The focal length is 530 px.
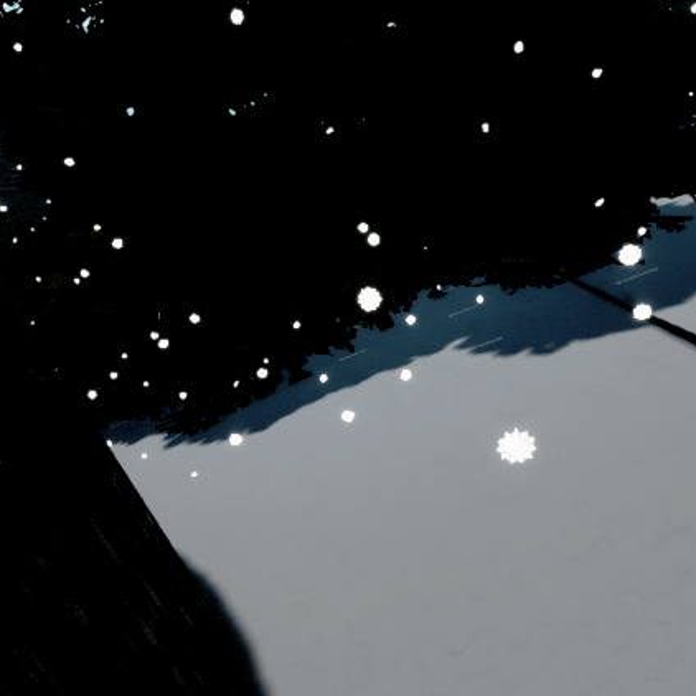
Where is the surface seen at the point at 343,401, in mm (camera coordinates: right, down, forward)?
(-76, 966, 9098)

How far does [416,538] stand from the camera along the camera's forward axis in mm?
4768

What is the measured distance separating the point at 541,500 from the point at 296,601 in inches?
93.2

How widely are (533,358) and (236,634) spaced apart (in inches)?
205

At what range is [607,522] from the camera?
3969 millimetres

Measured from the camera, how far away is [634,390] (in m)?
5.58

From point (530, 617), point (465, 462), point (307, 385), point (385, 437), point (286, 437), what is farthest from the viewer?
point (307, 385)

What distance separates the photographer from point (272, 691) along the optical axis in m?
3.77

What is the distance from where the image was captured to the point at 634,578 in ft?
11.2

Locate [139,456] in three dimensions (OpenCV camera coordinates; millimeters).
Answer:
(-4534, 2391, 11374)

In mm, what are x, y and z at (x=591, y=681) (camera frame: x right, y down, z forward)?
(1389, 1919, 2882)

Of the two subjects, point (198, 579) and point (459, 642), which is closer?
point (459, 642)

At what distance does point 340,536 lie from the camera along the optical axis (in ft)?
17.4

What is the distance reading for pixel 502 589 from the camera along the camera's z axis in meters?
3.78

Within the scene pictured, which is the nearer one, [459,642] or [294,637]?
[459,642]

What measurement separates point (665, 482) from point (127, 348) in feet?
39.0

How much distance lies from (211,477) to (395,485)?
12.4ft

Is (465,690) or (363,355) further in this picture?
(363,355)

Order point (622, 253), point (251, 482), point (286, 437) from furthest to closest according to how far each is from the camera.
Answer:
point (286, 437) → point (251, 482) → point (622, 253)

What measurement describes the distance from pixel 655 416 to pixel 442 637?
2.99 meters

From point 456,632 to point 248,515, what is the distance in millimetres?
3640

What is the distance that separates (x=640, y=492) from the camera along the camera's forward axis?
4134 mm

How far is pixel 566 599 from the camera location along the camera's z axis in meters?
3.46
